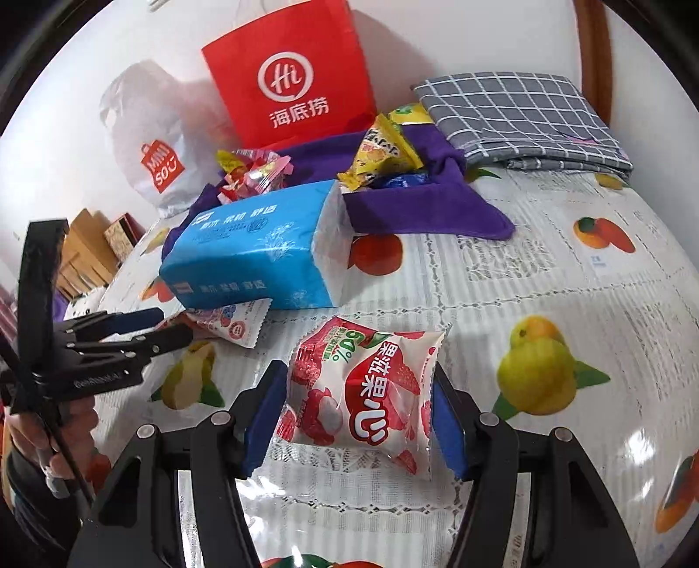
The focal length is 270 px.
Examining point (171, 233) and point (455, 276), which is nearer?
point (455, 276)

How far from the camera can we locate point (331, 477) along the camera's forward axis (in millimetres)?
113

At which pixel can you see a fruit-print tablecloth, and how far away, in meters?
(568,284), 0.150 meters

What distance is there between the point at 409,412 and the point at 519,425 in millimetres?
68

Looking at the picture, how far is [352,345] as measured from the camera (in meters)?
0.111

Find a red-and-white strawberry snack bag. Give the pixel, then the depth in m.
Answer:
(363, 393), 0.097 m

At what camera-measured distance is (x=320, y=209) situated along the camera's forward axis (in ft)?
0.556

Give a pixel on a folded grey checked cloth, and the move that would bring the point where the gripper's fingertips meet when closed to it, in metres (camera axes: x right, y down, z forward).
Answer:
(524, 118), offset (0.255, -0.306, 0.149)

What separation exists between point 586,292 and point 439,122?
281 millimetres

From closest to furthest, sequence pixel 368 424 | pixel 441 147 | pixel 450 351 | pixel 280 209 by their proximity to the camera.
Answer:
pixel 368 424, pixel 450 351, pixel 280 209, pixel 441 147

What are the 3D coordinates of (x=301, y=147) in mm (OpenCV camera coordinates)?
(-84, -235, 371)

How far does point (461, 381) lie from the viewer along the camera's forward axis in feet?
0.437

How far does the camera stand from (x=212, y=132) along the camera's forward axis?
13.91 inches

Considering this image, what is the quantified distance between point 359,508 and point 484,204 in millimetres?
224

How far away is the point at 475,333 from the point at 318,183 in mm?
158

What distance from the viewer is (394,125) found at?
0.248 metres

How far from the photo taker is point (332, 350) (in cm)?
11.0

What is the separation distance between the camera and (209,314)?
19.1 centimetres

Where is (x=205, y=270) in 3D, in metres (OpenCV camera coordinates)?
(-0.112, -0.020, 0.178)

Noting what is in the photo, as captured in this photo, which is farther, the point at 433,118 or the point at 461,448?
the point at 433,118
